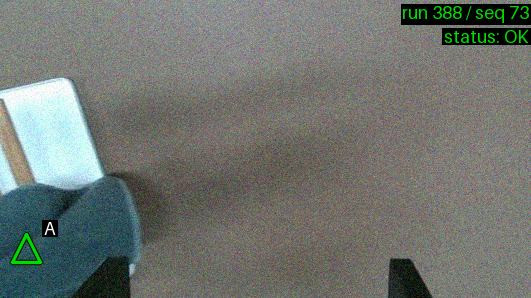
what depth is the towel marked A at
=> ~36.7 cm.
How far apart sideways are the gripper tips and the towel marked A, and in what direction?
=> Left by 21.2 cm.
